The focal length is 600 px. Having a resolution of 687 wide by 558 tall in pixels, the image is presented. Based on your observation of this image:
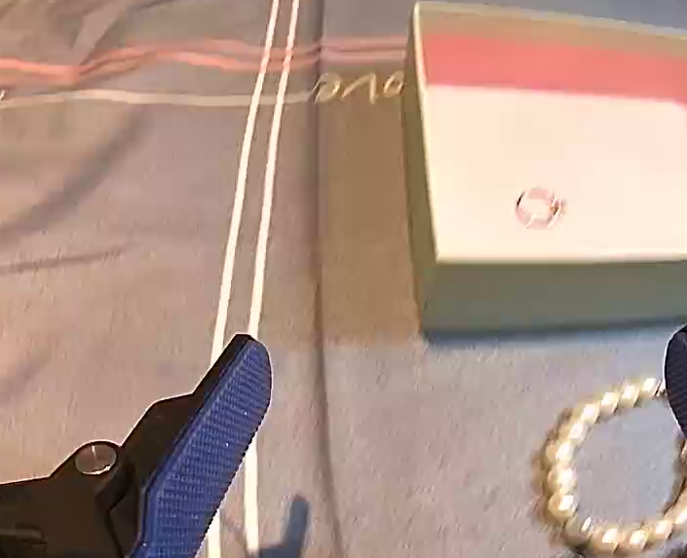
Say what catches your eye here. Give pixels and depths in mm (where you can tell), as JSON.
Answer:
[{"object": "striped bedspread", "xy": [12, 202], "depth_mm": 260}, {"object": "box", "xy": [624, 293], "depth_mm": 200}, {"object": "pearl bracelet", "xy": [616, 470]}]

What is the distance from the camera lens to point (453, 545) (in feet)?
0.59

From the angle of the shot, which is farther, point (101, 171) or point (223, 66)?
point (223, 66)

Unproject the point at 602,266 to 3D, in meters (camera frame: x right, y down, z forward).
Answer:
(0.086, -0.003, 0.186)

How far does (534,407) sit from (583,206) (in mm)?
106

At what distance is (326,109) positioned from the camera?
0.30m

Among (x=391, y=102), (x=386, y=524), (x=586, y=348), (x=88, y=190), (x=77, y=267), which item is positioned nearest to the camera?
(x=386, y=524)

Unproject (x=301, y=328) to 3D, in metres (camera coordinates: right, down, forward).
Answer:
(-0.016, 0.019, 0.232)

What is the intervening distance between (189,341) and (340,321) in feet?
0.20

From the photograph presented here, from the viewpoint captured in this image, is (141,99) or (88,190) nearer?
(88,190)

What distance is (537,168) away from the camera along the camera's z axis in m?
0.27

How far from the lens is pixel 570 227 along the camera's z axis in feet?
0.83

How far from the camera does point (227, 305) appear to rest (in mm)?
238

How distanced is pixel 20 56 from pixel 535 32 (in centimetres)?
31.2

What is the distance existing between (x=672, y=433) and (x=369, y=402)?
11.3cm

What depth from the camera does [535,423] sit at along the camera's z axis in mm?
202

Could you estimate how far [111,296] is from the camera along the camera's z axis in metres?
0.24

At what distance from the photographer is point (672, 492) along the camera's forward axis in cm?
18.2
